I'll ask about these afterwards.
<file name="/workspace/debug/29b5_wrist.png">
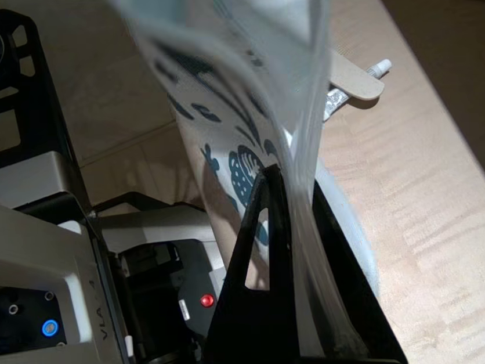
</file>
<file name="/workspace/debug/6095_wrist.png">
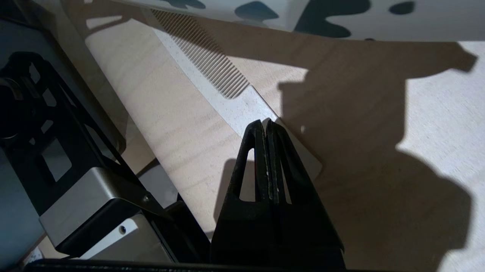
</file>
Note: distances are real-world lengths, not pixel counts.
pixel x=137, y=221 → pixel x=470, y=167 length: 32.7 cm
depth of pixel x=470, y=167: 10.8 cm
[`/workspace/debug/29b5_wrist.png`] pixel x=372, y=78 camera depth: 29.5 cm
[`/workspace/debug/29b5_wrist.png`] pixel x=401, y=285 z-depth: 26.0 cm
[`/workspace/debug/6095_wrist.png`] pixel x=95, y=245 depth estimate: 32.3 cm
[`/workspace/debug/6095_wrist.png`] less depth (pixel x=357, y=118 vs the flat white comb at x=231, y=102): Pixel x=357, y=118
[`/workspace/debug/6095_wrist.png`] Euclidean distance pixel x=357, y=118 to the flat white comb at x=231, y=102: 7.0 cm
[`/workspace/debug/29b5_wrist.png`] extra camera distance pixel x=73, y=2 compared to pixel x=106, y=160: 23.5 cm
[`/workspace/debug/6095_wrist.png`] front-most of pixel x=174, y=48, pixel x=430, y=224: Pixel x=430, y=224
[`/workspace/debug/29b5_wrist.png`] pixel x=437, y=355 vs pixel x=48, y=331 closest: Pixel x=437, y=355
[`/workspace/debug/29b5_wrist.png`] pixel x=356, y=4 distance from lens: 34.0 cm
